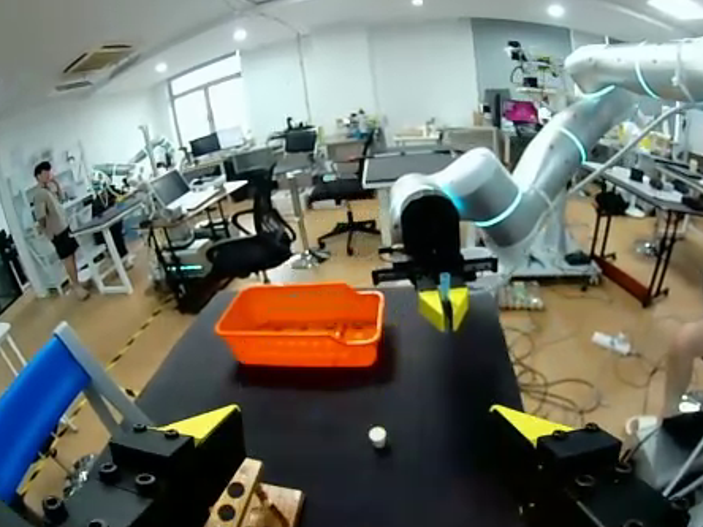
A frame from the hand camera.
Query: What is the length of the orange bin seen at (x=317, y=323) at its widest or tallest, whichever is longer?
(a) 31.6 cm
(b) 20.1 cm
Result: a
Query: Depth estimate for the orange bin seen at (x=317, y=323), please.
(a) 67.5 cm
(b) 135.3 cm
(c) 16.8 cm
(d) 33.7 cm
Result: a
